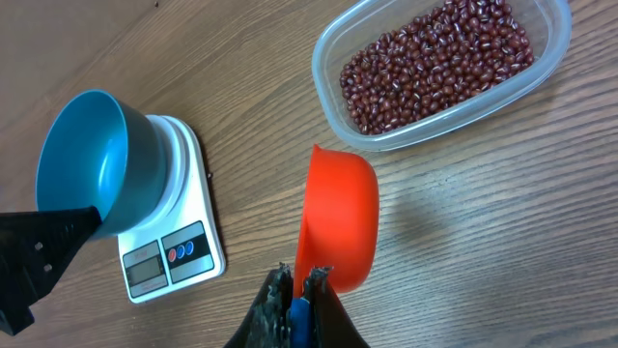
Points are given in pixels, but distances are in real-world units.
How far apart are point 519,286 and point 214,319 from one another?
11.46 inches

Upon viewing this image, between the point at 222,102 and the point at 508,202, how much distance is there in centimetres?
32.0

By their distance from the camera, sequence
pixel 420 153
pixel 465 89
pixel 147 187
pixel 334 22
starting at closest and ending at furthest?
pixel 465 89 → pixel 334 22 → pixel 420 153 → pixel 147 187

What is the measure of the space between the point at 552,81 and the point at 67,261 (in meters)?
0.419

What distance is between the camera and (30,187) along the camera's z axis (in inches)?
22.92

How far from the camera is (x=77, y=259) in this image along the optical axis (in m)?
0.474

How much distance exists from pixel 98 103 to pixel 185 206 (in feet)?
0.503

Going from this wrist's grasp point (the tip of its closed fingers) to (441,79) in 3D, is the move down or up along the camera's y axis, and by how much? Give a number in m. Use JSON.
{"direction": "up", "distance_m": 0.103}

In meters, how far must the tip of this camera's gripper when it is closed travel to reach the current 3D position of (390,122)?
0.176

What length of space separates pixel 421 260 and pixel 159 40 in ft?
1.548

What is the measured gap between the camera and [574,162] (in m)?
0.223

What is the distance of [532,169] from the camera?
0.234 meters

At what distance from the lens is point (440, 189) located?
0.261m

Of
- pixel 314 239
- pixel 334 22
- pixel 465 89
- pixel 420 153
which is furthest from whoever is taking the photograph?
pixel 420 153

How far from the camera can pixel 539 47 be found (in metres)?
0.209

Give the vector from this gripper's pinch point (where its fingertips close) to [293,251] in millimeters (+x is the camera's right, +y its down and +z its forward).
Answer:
(-13, 44, 216)

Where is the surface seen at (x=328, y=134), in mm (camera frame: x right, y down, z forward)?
(22, -38, 317)

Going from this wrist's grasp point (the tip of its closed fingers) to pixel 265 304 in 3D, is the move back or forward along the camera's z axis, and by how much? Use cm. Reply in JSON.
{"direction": "back", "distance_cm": 2.6}

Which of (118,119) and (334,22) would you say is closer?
(334,22)

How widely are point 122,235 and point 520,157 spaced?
0.441 metres

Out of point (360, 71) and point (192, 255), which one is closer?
point (360, 71)

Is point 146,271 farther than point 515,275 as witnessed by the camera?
Yes

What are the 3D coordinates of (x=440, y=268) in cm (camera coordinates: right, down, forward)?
(10.8, 7.7, 25.1)

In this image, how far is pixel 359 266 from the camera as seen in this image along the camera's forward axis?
11.9 centimetres

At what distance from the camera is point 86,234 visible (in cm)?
28.7

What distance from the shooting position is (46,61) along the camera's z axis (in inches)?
21.60

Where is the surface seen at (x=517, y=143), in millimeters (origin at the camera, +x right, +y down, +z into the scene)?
(163, -22, 241)
